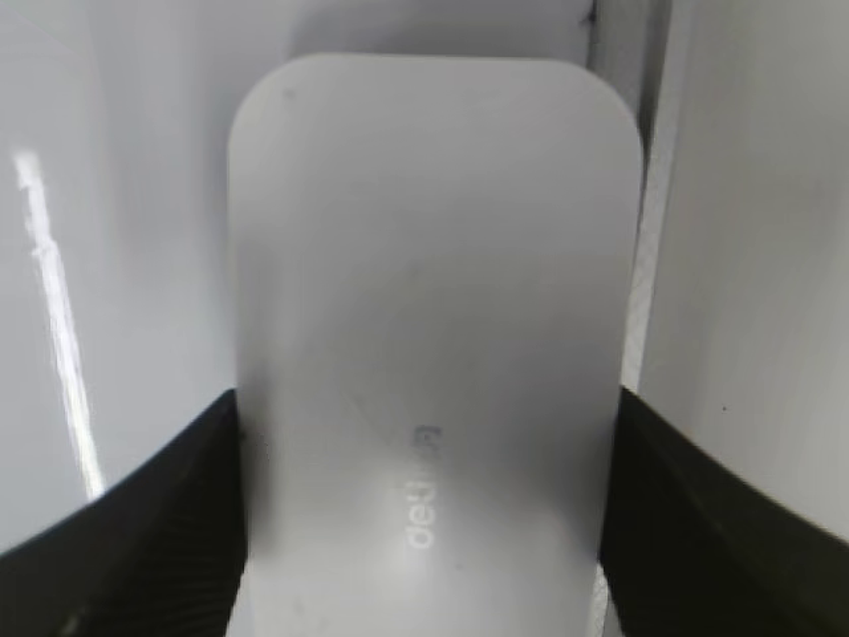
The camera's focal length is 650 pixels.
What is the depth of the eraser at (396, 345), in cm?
10.0
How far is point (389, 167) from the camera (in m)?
0.095
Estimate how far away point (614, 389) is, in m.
0.102
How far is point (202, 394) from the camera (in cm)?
15.4
